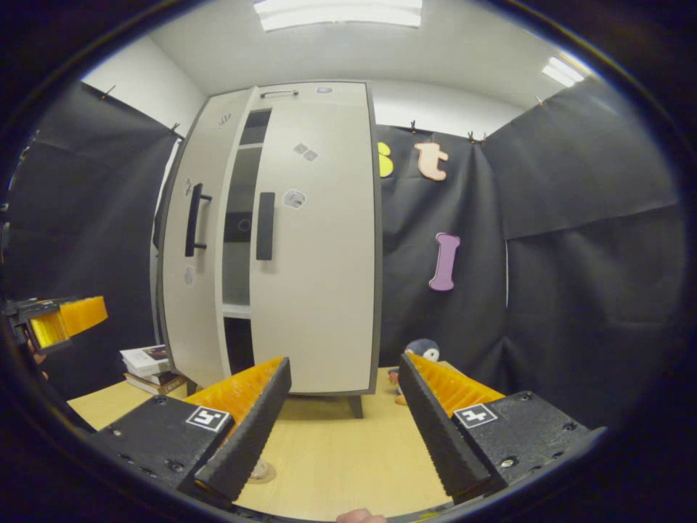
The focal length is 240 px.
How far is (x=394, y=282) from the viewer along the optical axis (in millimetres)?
1067

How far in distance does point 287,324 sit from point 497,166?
4.387 feet

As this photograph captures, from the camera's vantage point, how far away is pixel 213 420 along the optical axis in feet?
0.188

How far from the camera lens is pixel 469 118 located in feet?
3.693

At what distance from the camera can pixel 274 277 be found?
471mm

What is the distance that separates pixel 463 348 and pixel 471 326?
0.446 ft

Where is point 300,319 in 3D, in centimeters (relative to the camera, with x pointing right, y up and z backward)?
(-10.1, -13.8, -47.1)

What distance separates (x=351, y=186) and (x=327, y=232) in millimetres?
129

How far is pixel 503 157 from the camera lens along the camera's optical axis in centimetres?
93.8

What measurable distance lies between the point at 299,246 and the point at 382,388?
646 millimetres

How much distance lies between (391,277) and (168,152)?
58.24 inches

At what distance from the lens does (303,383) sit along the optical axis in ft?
1.514

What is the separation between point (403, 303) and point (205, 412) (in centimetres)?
105.7

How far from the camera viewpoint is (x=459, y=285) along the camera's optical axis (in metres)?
1.049

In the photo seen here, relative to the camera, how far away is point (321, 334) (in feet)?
1.549

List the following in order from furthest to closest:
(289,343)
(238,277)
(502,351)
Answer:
1. (502,351)
2. (238,277)
3. (289,343)

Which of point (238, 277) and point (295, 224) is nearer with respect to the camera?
point (295, 224)

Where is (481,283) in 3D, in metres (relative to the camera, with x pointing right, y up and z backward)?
(0.675, -0.122, -1.036)

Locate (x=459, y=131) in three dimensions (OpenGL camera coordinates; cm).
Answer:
(70.5, 93.0, -112.3)

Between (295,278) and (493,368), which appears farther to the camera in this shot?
(493,368)

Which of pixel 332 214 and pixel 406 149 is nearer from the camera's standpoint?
pixel 332 214

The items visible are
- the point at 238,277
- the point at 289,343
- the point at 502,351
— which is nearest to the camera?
the point at 289,343

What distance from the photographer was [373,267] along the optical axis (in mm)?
489
